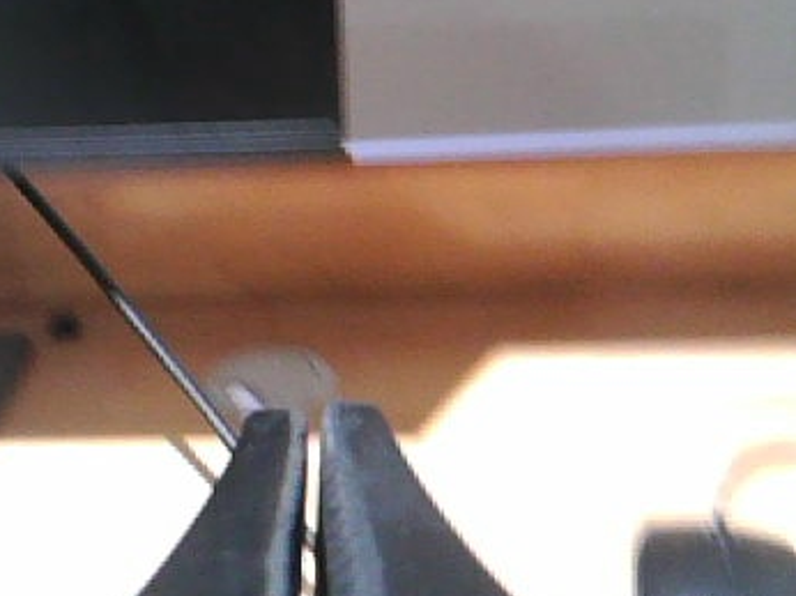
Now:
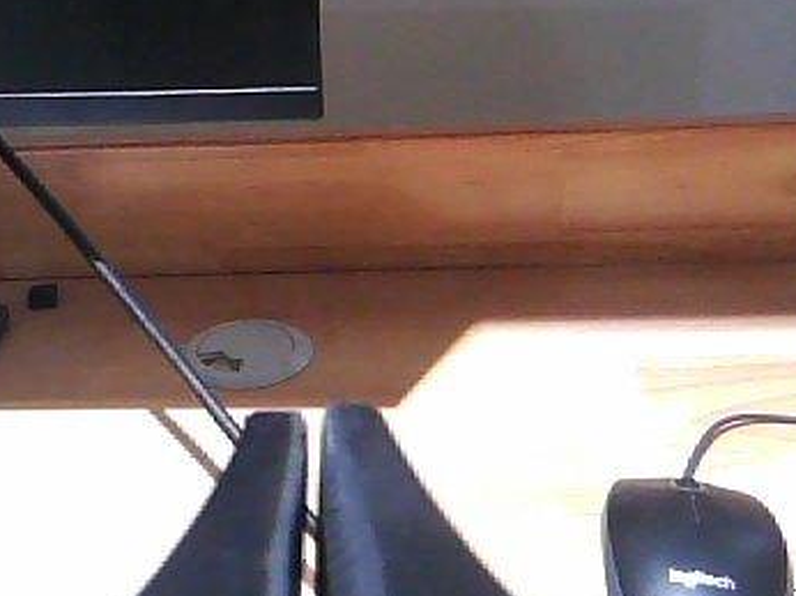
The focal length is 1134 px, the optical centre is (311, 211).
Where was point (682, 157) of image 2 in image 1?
[707, 179]
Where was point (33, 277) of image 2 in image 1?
[55, 306]
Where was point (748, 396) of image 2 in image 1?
[778, 426]
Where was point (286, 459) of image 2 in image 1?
on the gripper
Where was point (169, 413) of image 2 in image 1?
[187, 443]
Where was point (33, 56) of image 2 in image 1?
[52, 99]
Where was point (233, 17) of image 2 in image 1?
[252, 58]
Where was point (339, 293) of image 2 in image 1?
[361, 319]
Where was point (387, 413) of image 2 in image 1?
[411, 446]
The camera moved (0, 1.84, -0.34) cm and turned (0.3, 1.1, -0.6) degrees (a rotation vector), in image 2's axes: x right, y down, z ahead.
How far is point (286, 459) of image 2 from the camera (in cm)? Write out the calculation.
Match in image 1: it moves with the camera, so can't triangulate
Depth ≈ 10.5 cm
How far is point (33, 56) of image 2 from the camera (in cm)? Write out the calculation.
Match in image 1: (52, 99)
Lens distortion: small
With the camera's turn undone = (52, 99) rotated by (-0.3, -1.1, 0.6) degrees = (30, 102)
Disparity in y = 102 - 56 = 46 px
Pixels from centre = 102 - 211 = -109 px
Depth = (focal length · move down - pixels from centre · move ahead) / disparity = (1134 · 1.84 - (-109) · (-0.34)) / 46 = (2086.56 - 37.06) / 46 = 2049.5 / 46 = 44.6 cm
